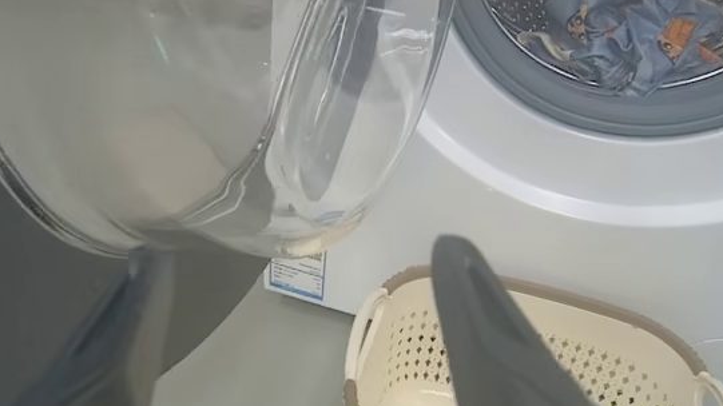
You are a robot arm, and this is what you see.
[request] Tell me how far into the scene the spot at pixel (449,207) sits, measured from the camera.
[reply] Roughly 24.2in.
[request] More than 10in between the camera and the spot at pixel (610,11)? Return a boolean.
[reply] True
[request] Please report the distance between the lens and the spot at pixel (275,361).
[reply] Roughly 27.7in.
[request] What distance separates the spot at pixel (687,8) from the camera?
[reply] Roughly 23.2in.
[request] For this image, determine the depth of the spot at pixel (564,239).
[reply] Roughly 23.5in.
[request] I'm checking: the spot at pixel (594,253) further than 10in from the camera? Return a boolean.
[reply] True
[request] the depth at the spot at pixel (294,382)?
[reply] Roughly 27.1in.
